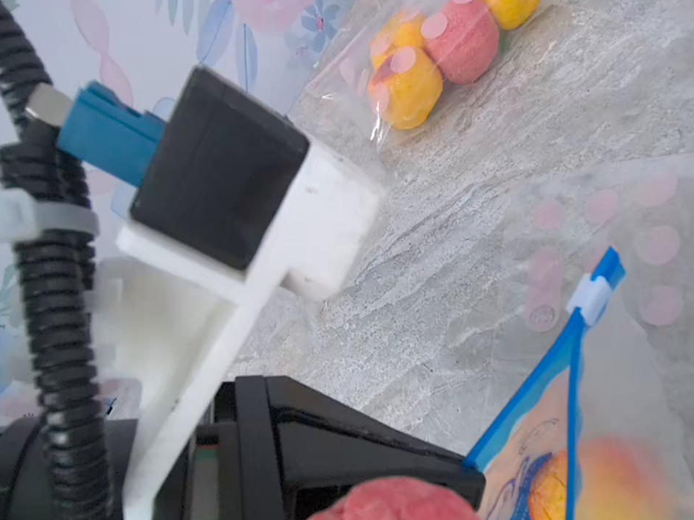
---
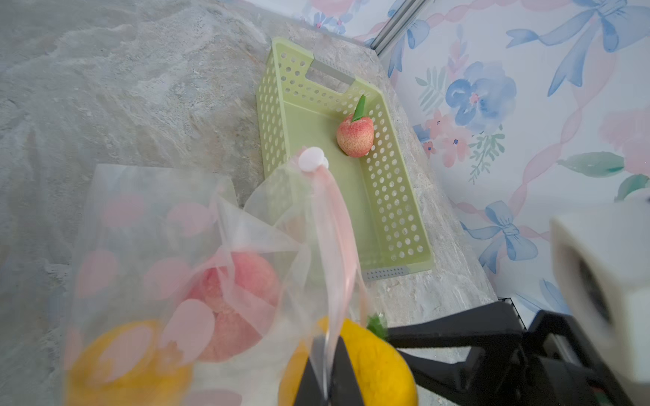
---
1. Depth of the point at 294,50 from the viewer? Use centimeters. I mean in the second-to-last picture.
70.7
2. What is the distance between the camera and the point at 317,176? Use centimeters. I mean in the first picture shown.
10.4
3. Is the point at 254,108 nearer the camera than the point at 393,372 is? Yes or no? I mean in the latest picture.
no
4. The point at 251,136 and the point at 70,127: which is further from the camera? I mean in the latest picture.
point at 251,136
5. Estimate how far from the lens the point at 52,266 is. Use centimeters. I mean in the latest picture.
19.5
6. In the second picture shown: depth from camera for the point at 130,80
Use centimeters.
28.0
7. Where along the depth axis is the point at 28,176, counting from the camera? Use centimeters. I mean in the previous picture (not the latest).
10.3
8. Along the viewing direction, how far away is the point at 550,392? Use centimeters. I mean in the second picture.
10.0
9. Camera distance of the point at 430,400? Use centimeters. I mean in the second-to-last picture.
36.1
